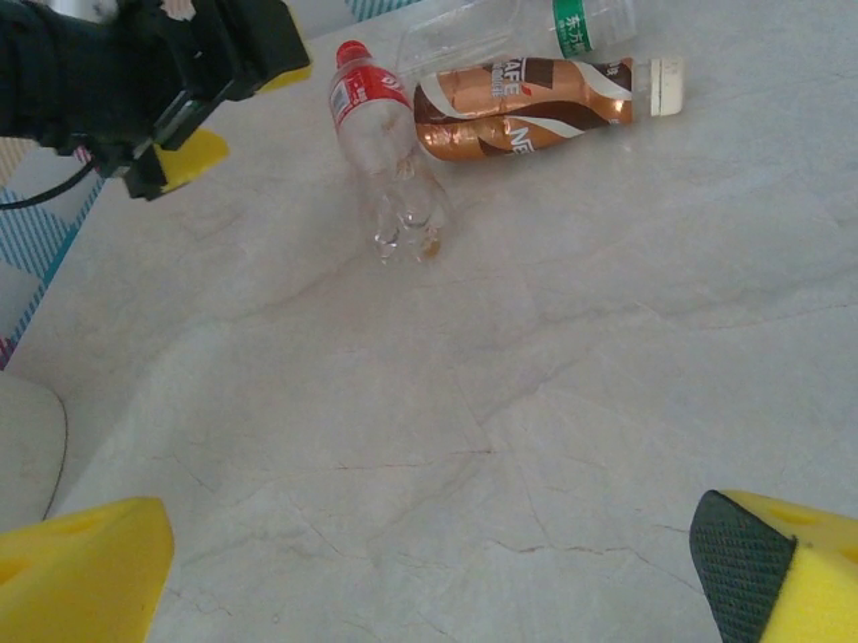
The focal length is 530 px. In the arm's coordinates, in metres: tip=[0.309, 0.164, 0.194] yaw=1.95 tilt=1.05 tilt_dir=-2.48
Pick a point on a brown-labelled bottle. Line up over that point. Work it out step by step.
Brown-labelled bottle: pixel (519, 106)
Going straight down, the gripper lands at: (613, 583)
Offset right in the image: about 0.001 m
Offset up in the image: about 0.259 m
Image right, in the arm's axes = (cos(yaw), sin(yaw)) = (cos(1.95), sin(1.95)) = (-0.370, 0.929)
Image up, in the arm's axes = (-sin(yaw), cos(yaw)) = (-0.929, -0.370)
Move = offset right * image right + offset up * image up = 0.001 * (-0.370, 0.929) + 0.259 * (-0.929, -0.370) = (-0.241, -0.095) m
New position = tip + move = (0.309, 0.164) + (-0.241, -0.095) = (0.068, 0.069) m
Length of the move = sqrt((-0.241)^2 + (-0.095)^2) = 0.259 m
Already lined up (within 0.02 m)? 0.259 >= 0.02, so no
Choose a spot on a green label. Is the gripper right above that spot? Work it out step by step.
Green label: pixel (577, 27)
Going straight down, the gripper lands at: (613, 583)
Offset right in the image: about 0.045 m (measured in the arm's xy plane; from this camera angle, the point appears left of the landing spot)
Offset up in the image: about 0.320 m
Image right, in the arm's axes = (cos(yaw), sin(yaw)) = (cos(1.95), sin(1.95)) = (-0.370, 0.929)
Image up, in the arm's axes = (-sin(yaw), cos(yaw)) = (-0.929, -0.370)
Move = offset right * image right + offset up * image up = 0.045 * (-0.370, 0.929) + 0.320 * (-0.929, -0.370) = (-0.314, -0.077) m
New position = tip + move = (0.309, 0.164) + (-0.314, -0.077) = (-0.005, 0.087) m
Length of the move = sqrt((-0.314)^2 + (-0.077)^2) = 0.323 m
Lined up (within 0.02 m)? 0.323 >= 0.02, so no
